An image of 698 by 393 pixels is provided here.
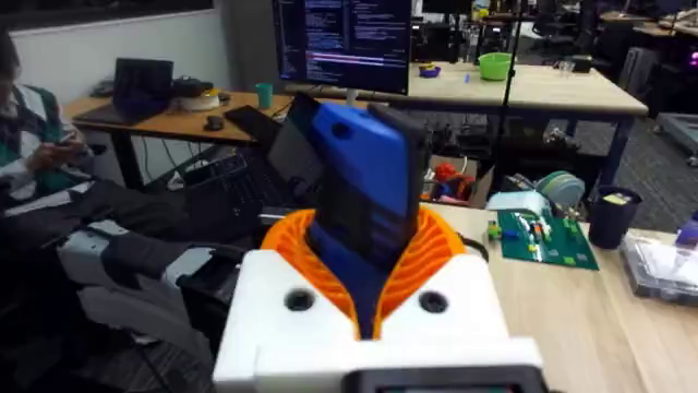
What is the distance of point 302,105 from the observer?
1.017m

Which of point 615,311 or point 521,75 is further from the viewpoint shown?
point 521,75

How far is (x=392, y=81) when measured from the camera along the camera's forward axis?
1.514 meters

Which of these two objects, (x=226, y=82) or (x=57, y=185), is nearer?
(x=57, y=185)

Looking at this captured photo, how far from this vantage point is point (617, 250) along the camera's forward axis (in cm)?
76.1

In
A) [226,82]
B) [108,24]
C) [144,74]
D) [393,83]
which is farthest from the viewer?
[226,82]

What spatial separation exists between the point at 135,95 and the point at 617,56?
5733 millimetres

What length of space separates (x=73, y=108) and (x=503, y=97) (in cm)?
231.7

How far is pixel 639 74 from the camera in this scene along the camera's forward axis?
15.641 feet

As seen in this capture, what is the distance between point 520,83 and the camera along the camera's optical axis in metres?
2.518

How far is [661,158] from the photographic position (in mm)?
3480

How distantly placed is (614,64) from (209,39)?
5065 mm

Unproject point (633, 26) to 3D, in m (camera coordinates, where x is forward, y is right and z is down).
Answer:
(4.973, 3.491, -2.052)

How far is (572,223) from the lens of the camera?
83.3 centimetres

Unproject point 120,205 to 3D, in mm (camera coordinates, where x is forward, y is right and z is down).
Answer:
(1624, -949, 60)

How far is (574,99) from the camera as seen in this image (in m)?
2.196

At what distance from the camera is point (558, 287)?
0.672 m

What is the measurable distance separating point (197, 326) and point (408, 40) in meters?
1.270

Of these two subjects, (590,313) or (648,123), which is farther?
(648,123)

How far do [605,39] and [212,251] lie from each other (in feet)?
20.764

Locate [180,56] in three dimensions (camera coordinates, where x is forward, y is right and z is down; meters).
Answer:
(3.092, -1.341, -1.045)

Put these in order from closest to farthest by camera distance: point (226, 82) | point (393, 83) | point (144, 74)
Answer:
point (393, 83) < point (144, 74) < point (226, 82)

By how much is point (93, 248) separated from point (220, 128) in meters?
1.329
